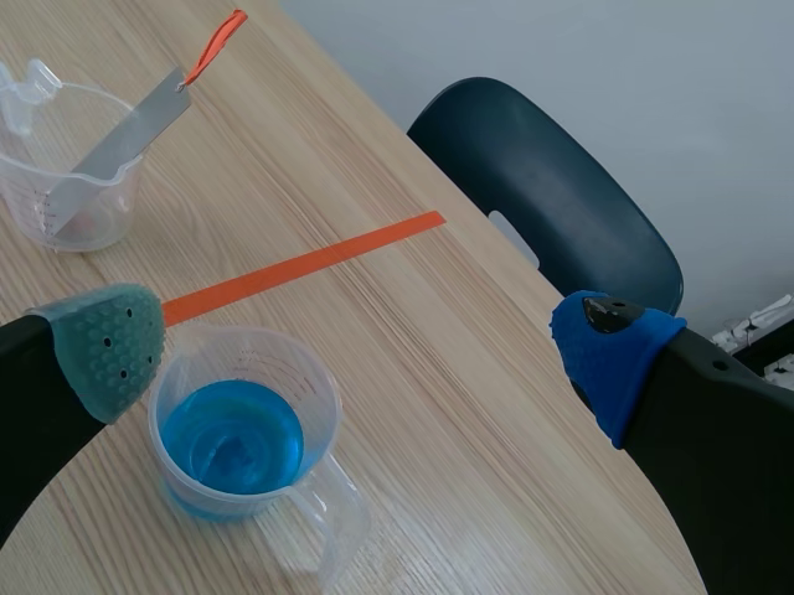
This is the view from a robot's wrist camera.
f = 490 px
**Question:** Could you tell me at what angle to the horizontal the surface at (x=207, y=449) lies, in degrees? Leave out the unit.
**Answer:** 22

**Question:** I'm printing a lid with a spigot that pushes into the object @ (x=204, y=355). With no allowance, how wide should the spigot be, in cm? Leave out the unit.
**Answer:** 8.6

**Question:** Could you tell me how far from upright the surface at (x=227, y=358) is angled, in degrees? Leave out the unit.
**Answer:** 4

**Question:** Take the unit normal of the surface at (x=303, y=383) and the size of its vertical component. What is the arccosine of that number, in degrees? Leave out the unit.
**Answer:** 82

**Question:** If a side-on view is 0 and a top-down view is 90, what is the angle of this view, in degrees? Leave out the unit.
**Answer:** 46

